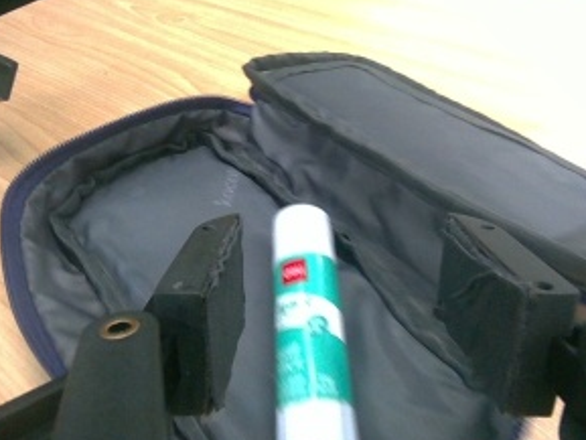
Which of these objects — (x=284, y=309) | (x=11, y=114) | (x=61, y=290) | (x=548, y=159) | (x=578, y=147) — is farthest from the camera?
(x=11, y=114)

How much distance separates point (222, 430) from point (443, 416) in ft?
0.246

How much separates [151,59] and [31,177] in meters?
0.181

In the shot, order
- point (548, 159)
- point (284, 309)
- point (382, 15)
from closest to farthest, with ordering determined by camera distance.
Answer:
point (284, 309)
point (548, 159)
point (382, 15)

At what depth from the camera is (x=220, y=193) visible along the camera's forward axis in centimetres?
22.6

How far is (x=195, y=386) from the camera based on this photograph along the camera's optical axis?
7.5cm

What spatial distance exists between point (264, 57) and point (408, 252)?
15.2 centimetres

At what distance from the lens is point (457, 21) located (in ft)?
1.143

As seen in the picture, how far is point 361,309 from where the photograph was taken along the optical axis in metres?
0.179

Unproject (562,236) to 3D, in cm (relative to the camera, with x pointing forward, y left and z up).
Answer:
(15.8, -9.9, -0.6)

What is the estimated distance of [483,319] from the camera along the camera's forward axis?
0.081 metres

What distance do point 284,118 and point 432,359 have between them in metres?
0.138

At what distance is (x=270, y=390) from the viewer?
15.8 centimetres

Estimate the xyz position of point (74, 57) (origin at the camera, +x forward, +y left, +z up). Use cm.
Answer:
(35.8, 17.6, 13.1)

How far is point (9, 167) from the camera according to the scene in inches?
10.72

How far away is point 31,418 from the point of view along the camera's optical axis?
0.202 feet

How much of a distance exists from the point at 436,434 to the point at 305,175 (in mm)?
129

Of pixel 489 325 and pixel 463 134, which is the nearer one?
pixel 489 325

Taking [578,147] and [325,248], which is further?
[578,147]

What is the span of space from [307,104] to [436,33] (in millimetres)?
176

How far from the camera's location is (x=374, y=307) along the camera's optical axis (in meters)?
0.179

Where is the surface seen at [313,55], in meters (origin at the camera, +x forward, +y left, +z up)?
(0.285, -0.013, 0.106)

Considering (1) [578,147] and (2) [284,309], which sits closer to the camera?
(2) [284,309]
